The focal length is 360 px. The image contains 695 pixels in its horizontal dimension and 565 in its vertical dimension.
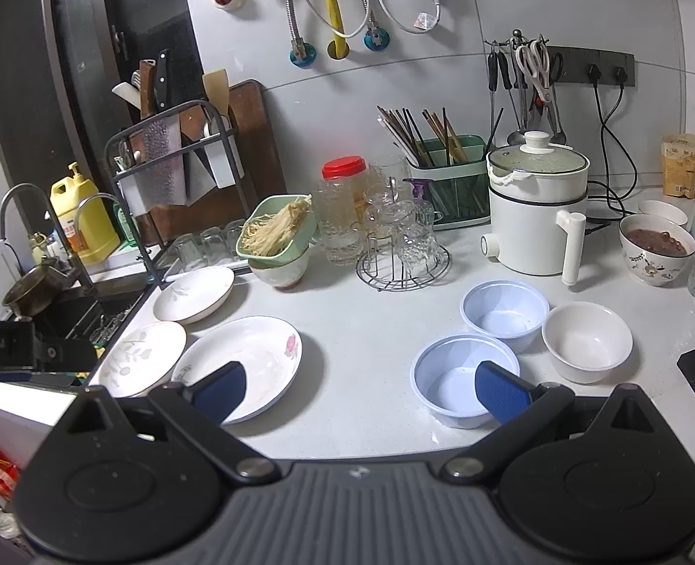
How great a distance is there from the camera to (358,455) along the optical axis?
0.344 m

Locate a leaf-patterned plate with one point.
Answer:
(142, 359)

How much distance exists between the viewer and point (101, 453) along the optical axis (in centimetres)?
5.1

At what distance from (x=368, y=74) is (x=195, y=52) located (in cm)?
44.4

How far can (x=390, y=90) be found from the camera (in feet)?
2.175

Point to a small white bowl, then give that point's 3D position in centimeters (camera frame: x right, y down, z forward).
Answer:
[586,342], at (30.8, 8.0, 38.2)

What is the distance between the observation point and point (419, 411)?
37.6 centimetres

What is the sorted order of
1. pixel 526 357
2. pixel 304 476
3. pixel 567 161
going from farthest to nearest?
pixel 567 161
pixel 526 357
pixel 304 476

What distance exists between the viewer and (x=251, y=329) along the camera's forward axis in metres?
0.529

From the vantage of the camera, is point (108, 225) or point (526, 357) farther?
point (108, 225)

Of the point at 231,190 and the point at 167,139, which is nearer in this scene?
the point at 167,139

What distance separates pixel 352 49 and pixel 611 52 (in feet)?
2.006

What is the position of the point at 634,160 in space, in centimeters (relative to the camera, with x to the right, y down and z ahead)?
(74.2, -31.8, 65.9)

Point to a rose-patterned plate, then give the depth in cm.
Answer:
[255, 359], 49.6 cm

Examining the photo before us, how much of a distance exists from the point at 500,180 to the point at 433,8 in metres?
0.411

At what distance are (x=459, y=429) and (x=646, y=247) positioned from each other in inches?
17.25

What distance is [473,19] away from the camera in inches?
21.87

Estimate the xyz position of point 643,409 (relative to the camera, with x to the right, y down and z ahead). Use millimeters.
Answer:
(72, 32, 60)

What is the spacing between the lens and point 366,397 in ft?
1.345

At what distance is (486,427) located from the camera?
0.336 meters
